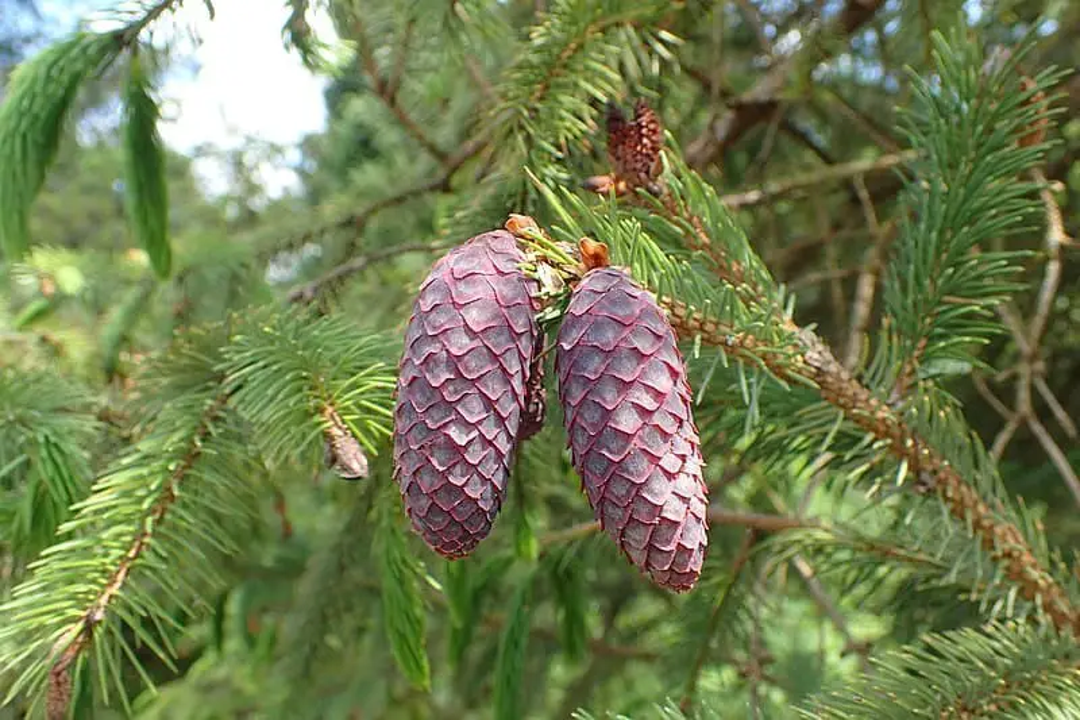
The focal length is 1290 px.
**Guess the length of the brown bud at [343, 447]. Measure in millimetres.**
15

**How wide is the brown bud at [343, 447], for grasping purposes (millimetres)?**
7

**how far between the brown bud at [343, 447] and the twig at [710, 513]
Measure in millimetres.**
142

